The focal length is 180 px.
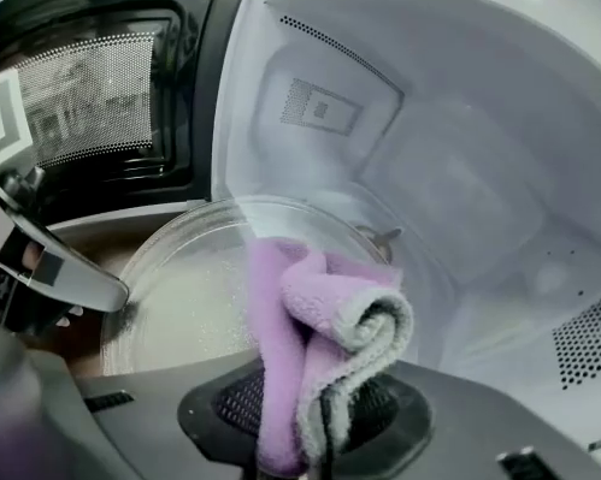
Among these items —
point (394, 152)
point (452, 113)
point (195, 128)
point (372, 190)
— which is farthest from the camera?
point (372, 190)

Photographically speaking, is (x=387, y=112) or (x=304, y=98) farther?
(x=387, y=112)

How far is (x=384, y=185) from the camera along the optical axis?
31.8cm

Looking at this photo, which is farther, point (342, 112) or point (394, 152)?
point (394, 152)

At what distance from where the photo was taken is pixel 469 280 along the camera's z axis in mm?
215

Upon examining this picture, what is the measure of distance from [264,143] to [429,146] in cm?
24.9

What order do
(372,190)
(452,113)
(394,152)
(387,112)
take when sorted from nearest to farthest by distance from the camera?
(452,113)
(387,112)
(394,152)
(372,190)

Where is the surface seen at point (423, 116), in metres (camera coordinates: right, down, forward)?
(0.187, -0.200, 0.225)

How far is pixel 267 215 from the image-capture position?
0.172 meters

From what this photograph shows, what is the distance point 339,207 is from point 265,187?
4.34 inches

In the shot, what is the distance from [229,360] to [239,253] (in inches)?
3.72

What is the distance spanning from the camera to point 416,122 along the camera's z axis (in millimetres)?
240

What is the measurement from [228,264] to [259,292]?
0.070 meters

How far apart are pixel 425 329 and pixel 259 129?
0.286 metres

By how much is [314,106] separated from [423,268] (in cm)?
27.2

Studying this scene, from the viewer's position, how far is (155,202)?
18.5 centimetres

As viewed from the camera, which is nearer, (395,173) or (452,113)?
(452,113)

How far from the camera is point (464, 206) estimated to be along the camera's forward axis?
0.214m

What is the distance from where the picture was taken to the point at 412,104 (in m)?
0.229

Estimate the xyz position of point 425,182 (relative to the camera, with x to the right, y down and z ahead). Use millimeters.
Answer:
(204, -100, 259)

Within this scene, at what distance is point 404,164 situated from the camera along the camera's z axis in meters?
0.282

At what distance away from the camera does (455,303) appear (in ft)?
0.644

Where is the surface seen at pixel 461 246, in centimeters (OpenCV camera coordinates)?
(25.0, 0.4, 22.5)
